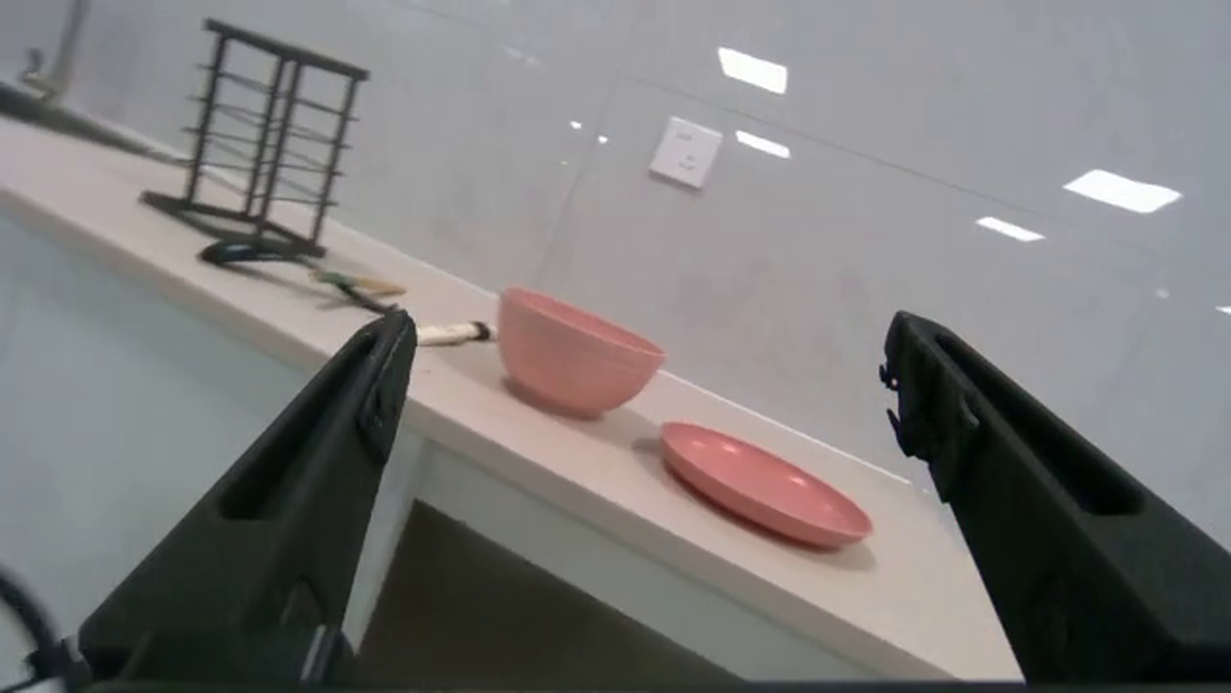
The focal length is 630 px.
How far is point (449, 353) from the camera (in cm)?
54.8
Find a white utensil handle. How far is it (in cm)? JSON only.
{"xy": [464, 333], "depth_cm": 59.0}
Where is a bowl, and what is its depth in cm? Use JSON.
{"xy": [583, 364], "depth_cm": 46.7}
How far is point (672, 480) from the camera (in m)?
0.443
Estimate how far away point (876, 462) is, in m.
0.871
